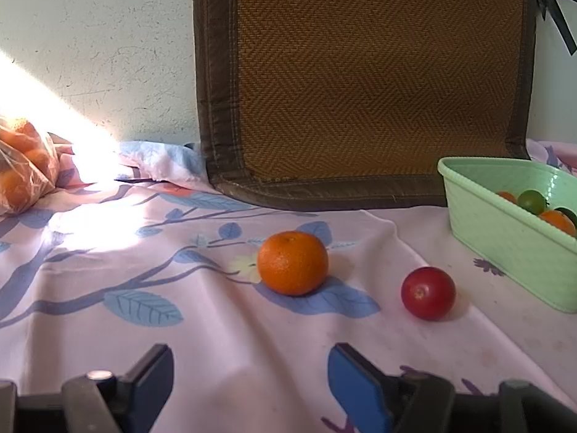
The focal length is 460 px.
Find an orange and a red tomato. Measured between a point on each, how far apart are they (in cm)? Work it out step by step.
Orange: at (293, 261), depth ~ 23.6 cm
Red tomato: at (426, 289), depth ~ 22.5 cm
Gap across the image ~ 7.0 cm
Depth gap = 23.6 - 22.5 = 1.1 cm
Total distance = sqrt(gap across the image**2 + depth gap**2) = sqrt(7.0**2 + 1.1**2) = 7.1 cm
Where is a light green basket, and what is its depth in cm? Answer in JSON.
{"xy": [570, 275], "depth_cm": 23.0}
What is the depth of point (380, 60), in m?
0.396
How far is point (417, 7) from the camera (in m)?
0.380
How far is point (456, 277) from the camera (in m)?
0.274
